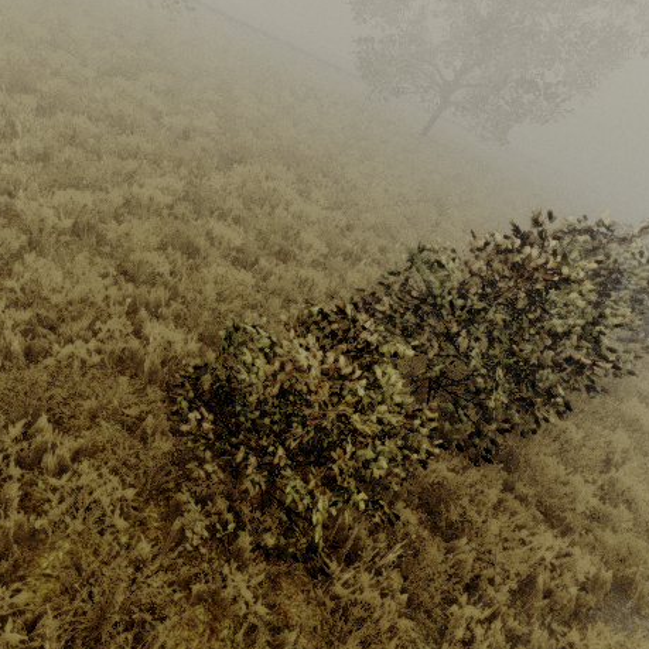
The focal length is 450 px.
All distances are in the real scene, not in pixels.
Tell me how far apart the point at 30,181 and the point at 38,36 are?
25.3 feet

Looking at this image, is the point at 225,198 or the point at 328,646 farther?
the point at 225,198

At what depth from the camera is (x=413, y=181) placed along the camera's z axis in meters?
16.4

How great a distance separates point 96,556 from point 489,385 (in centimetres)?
412

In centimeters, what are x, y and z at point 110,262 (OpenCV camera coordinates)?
(-271, -80, 567)

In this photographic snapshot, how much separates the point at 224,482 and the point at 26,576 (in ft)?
4.88

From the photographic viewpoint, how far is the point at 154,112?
10.8 m

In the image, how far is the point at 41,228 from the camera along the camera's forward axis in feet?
18.9

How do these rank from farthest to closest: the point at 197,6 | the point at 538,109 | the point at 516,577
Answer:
the point at 197,6 > the point at 538,109 > the point at 516,577

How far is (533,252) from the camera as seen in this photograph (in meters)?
4.89

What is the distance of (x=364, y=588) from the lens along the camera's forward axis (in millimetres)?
3872

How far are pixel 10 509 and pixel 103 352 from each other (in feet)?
6.59

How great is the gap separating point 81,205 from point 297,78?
20.6 m

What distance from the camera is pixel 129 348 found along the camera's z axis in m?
4.81

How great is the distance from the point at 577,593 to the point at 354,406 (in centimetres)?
355

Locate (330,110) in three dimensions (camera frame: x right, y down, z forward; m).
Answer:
(0.26, -10.11, 20.98)

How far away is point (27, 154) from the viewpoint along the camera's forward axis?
6.96m

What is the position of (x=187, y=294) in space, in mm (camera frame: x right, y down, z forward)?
(-1697, -379, 5554)

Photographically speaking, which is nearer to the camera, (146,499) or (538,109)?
(146,499)

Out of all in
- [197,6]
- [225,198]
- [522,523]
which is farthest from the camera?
[197,6]

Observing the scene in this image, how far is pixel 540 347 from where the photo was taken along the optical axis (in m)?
4.91

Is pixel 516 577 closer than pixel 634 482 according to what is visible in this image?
Yes

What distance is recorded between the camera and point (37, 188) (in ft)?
19.7
